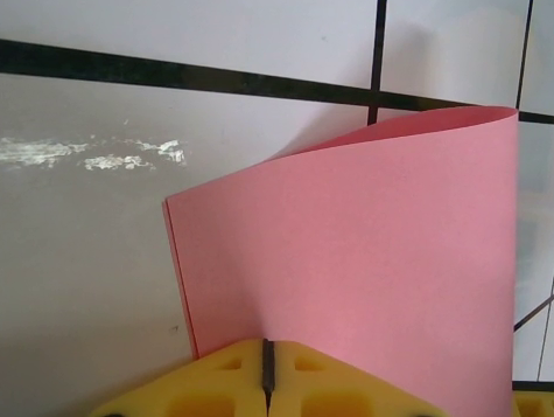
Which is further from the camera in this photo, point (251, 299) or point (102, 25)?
point (251, 299)

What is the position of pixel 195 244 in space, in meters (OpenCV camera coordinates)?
(-0.014, 0.006, 0.079)

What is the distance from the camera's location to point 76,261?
6.5 cm

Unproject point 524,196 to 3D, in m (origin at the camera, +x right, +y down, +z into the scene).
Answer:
(0.108, -0.005, 0.204)

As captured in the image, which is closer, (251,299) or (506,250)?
(251,299)

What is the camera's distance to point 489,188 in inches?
4.27

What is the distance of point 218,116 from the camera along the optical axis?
0.257 ft

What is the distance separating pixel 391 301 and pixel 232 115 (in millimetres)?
59

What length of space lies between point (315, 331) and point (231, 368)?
0.026 metres

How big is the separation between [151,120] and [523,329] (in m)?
0.236

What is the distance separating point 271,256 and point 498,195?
59 mm

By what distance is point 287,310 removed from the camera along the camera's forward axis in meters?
0.095

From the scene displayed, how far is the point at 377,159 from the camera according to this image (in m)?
0.097

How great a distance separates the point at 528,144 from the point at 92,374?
0.634ft

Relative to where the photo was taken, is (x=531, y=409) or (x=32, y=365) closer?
(x=32, y=365)

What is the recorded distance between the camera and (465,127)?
102 mm

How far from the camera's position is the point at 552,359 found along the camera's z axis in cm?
30.1

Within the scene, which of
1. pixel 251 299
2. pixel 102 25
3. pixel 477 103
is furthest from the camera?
pixel 477 103

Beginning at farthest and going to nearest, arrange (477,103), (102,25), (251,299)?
(477,103) → (251,299) → (102,25)

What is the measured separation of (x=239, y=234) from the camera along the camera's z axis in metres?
0.085

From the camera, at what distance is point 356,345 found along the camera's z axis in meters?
0.109

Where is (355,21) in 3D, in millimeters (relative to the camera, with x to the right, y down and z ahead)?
(17, -41, 100)

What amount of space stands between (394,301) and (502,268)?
31 millimetres
